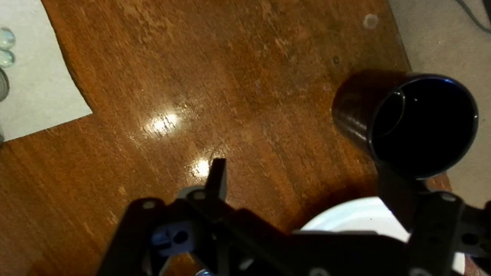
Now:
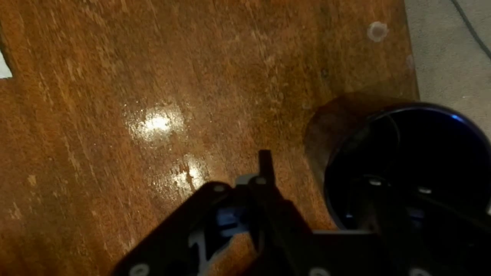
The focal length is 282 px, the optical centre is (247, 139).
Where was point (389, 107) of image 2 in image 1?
[398, 82]
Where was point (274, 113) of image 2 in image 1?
[303, 99]
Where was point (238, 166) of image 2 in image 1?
[282, 144]
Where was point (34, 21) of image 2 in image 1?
[103, 66]
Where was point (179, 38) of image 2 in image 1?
[220, 56]
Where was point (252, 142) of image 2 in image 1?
[290, 124]
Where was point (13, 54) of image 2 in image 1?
[90, 95]
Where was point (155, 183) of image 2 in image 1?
hidden
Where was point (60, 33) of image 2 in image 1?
[126, 71]
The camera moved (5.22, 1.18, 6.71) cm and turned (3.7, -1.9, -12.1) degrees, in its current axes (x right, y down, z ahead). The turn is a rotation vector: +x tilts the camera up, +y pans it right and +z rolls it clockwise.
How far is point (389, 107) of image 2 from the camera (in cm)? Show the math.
In image 1: (398, 82)
Lens distortion: small
Corrected for the turn = (398, 82) rotated by (-3.7, 1.9, 12.1) degrees = (416, 134)
Shift in x = 416 − 389 = 27 px
Pixels from centre = 416 − 247 = 169 px
Depth = (focal length × move right − pixels from centre × move ahead) / shift = (282 × 5.22 − 169 × 6.71) / 27 = (1472.04 − 1133.99) / 27 = 338.05 / 27 = 12.5 cm
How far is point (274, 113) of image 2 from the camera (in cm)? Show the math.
In image 1: (303, 99)
Lens distortion: small
Corrected for the turn = (303, 99) rotated by (-3.7, 1.9, 12.1) degrees = (318, 131)
Shift in x = 318 − 274 = 44 px
Pixels from centre = 318 − 247 = 71 px
Depth = (focal length × move right − pixels from centre × move ahead) / shift = (282 × 5.22 − 71 × 6.71) / 44 = (1472.04 − 476.41) / 44 = 995.63 / 44 = 22.6 cm
